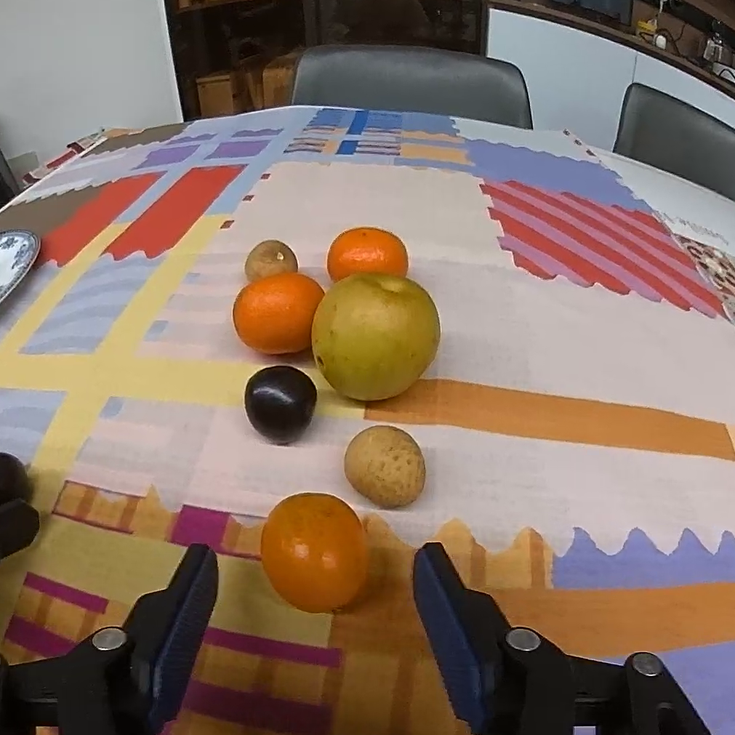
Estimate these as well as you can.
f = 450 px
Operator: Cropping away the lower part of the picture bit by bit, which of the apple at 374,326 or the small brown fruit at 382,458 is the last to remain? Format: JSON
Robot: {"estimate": "the apple"}
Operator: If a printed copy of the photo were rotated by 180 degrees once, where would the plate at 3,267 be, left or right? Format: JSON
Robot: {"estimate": "right"}
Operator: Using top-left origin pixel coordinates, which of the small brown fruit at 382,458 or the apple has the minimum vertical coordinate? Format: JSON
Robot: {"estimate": "the apple"}
